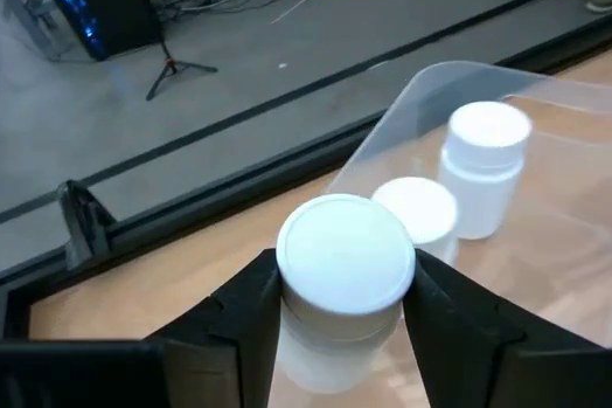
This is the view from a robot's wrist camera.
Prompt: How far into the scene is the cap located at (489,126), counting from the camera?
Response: 6.9 in

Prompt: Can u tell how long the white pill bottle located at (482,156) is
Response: 3.0 in

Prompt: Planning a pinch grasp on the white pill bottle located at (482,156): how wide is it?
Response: 1.5 in

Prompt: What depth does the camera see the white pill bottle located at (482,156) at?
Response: 6.8 in

